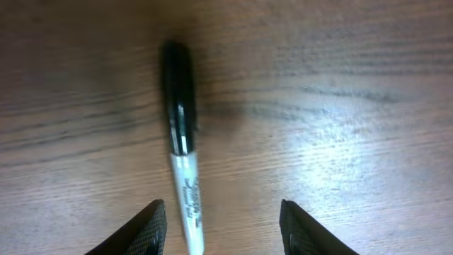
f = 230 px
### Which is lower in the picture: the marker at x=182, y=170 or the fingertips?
the fingertips

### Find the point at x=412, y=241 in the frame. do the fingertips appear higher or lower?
higher

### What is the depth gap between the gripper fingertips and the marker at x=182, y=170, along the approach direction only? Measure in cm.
3.2cm

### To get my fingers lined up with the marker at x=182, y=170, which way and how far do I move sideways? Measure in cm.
2.3cm left

